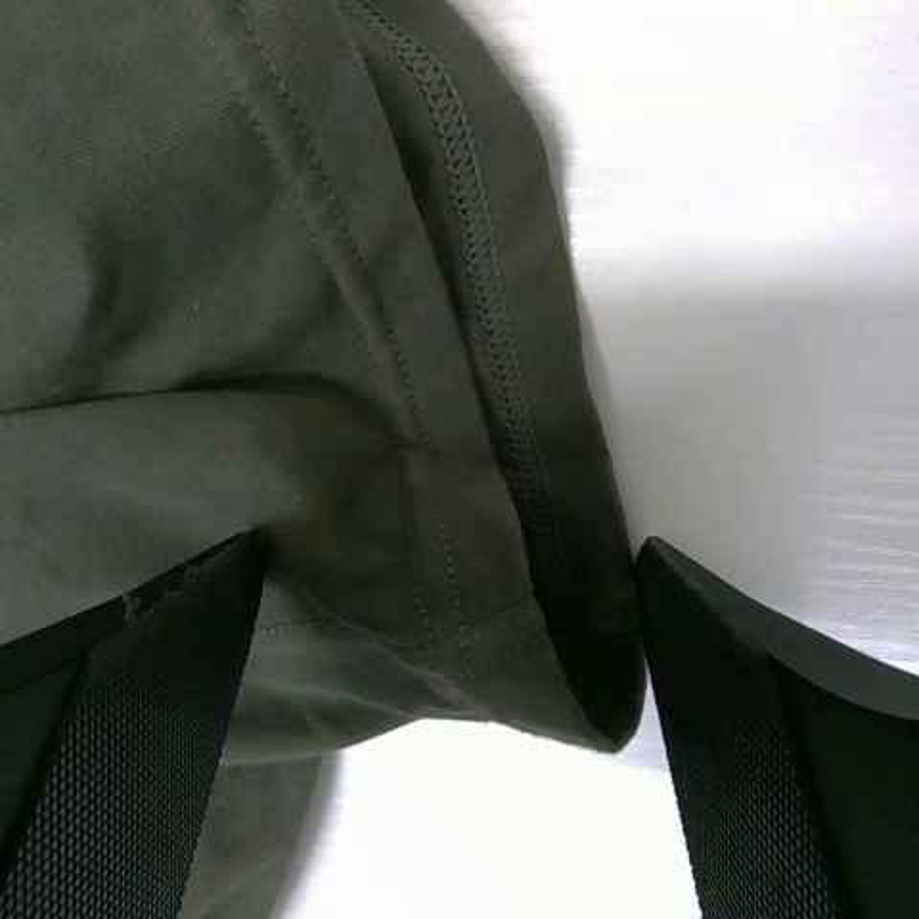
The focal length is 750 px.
Where is the cloth located at (211,268) left-right relative to the gripper fingers, and how far?
Answer: Best guess: 39 mm to the left.
What's the remaining forward stroke to the cloth located at (211,268)?
Answer: Still 24 mm.
